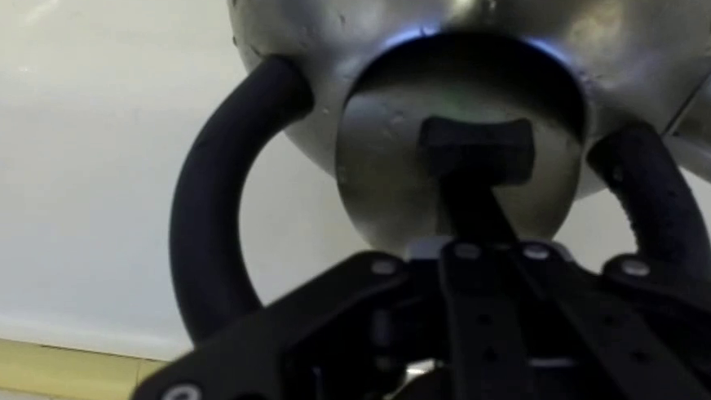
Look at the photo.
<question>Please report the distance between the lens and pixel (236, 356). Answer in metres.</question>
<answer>0.096 m.</answer>
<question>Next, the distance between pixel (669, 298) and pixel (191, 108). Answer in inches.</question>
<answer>12.3 in.</answer>
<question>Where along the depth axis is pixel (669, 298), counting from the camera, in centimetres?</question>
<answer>11.2 cm.</answer>
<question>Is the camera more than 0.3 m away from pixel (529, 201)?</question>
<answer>Nope.</answer>
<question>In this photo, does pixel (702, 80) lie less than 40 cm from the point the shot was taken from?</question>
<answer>Yep.</answer>
